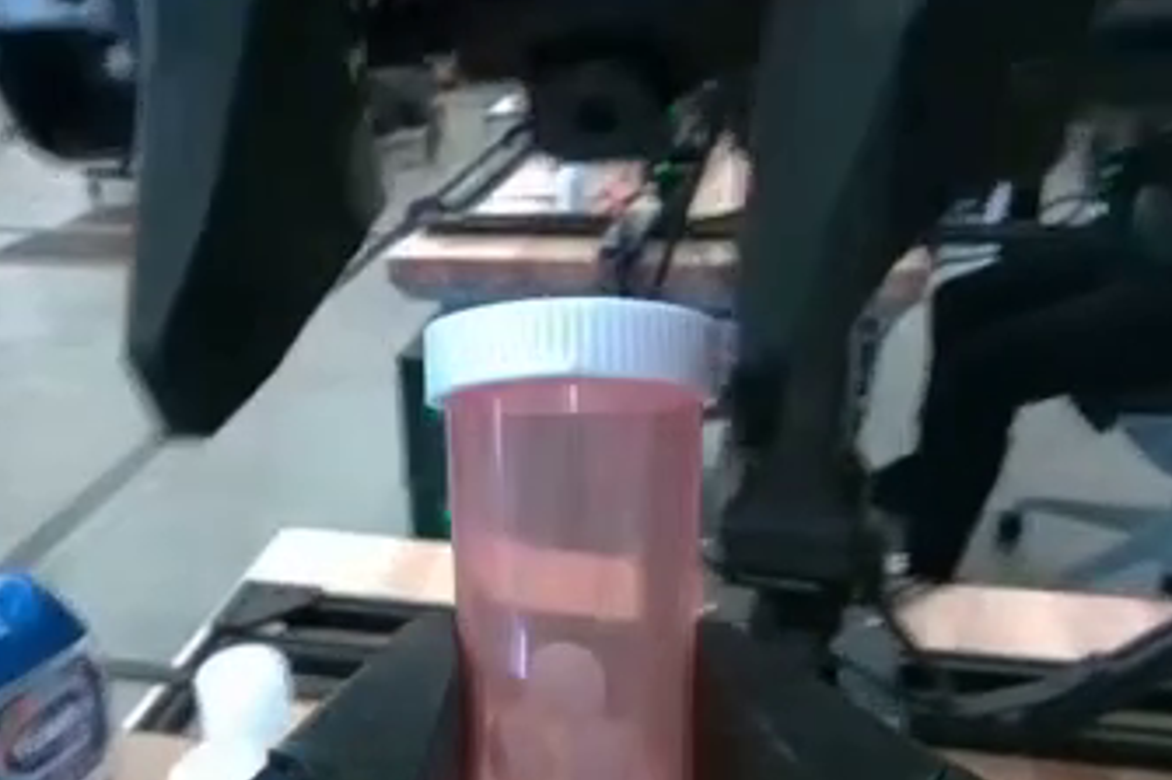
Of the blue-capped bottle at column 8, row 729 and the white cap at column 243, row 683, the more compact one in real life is the white cap.
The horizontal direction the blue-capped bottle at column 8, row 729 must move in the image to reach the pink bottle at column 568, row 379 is right.
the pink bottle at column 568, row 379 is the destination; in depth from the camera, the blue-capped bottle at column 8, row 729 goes closer
